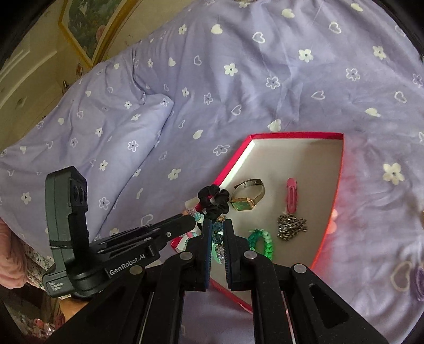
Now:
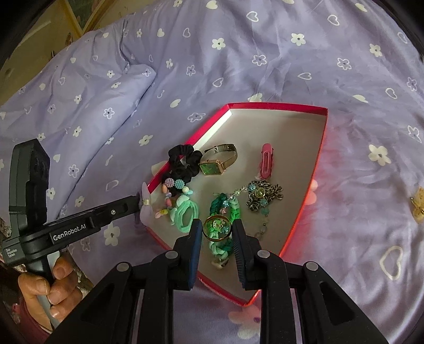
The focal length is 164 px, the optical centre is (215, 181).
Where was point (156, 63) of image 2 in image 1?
[172, 92]
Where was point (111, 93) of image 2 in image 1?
[132, 126]
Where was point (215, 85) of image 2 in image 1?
[234, 113]
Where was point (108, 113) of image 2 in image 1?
[132, 146]
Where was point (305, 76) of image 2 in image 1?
[318, 96]
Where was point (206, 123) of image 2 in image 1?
[232, 158]
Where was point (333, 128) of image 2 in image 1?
[350, 152]
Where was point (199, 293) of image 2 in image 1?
[240, 315]
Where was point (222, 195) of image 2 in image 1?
[257, 231]
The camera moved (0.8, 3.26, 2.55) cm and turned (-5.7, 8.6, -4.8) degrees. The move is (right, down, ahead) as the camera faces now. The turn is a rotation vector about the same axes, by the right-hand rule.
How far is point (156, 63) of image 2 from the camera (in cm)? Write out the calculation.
Same point in image 1: (172, 92)
Lens distortion: too large to triangulate
Depth by eye ≈ 53.1 cm
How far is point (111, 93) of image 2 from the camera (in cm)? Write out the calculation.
Same point in image 1: (132, 126)
Lens distortion: too large to triangulate
Depth by eye ≈ 47.1 cm
